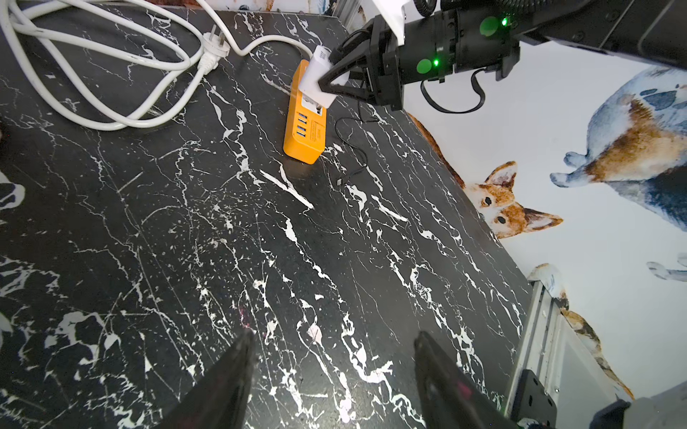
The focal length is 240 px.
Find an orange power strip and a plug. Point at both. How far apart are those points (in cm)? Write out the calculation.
Orange power strip: at (306, 119), depth ≈ 33.2 cm
Plug: at (215, 45), depth ≈ 31.2 cm
Offset in the image plane ≈ 14.2 cm
Depth offset = 33.2 - 31.2 = 2.0 cm
Total distance = √(offset in the image plane² + depth offset²) = √(14.2² + 2.0²) = 14.3 cm
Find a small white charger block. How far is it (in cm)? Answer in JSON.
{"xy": [320, 66], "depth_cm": 28.6}
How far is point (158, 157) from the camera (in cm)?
25.4
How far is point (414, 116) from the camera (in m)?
0.567
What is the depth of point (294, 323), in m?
0.253
